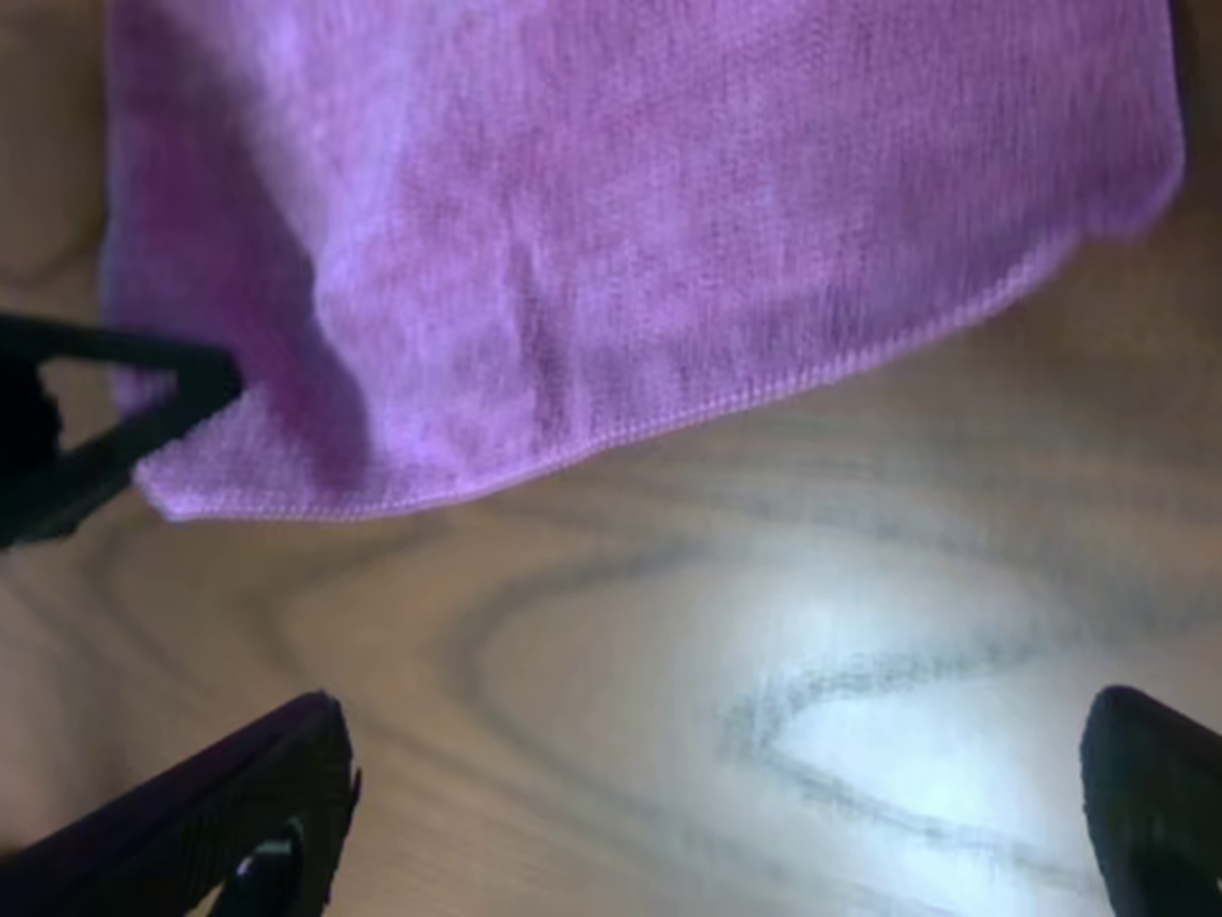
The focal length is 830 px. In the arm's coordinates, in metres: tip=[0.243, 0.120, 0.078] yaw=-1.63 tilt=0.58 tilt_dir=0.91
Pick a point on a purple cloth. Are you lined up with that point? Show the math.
Purple cloth: pixel (538, 225)
Spot straight below the gripper: (911, 577)
Gap right in the picture ≈ -0.097 m
Gap up in the picture ≈ 0.079 m
Picture right, in the arm's axes = (cos(yaw), sin(yaw)) = (cos(-1.63), sin(-1.63)) = (-0.059, -0.998)
Picture up, in the arm's axes = (-sin(yaw), cos(yaw)) = (0.998, -0.059)
Move = gap right × picture right + gap up × picture up = -0.097 × (-0.059, -0.998) + 0.079 × (0.998, -0.059) = (0.085, 0.092) m
Target = tip + move = (0.243, 0.120) + (0.085, 0.092) = (0.328, 0.212) m
Length of the move = √(0.085² + 0.092²) = 0.125 m
Lined up (within 0.02 m)? 0.125 ≥ 0.02, so no
